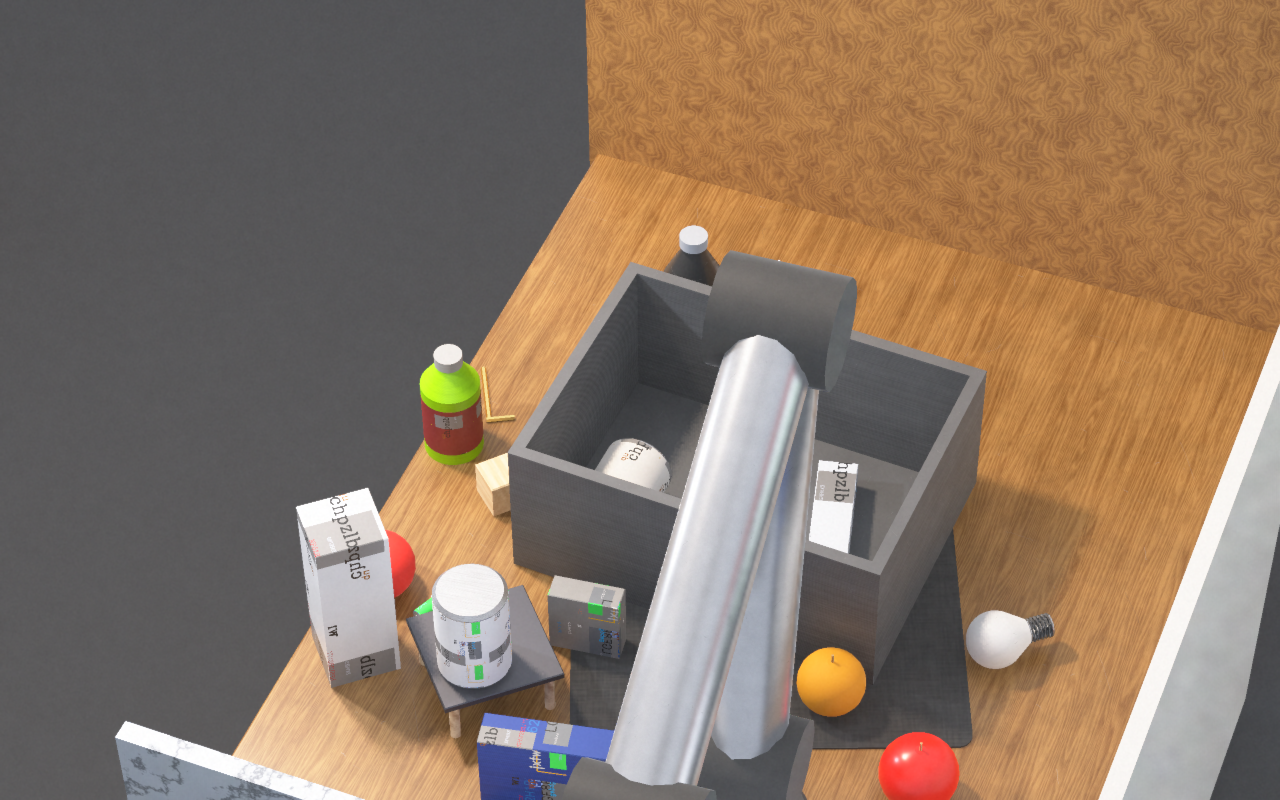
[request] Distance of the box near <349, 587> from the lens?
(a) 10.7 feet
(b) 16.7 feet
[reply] (a)
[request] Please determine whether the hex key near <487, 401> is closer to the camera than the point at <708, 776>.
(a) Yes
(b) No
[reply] (b)
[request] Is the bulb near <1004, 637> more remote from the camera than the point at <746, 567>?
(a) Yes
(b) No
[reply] (a)
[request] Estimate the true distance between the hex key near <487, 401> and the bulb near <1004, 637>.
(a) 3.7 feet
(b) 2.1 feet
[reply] (b)
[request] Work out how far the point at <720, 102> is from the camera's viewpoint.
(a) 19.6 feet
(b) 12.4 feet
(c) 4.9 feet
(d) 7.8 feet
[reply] (b)
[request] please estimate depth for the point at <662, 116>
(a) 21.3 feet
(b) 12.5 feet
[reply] (b)
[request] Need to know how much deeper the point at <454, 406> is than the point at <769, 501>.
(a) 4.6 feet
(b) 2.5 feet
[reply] (b)
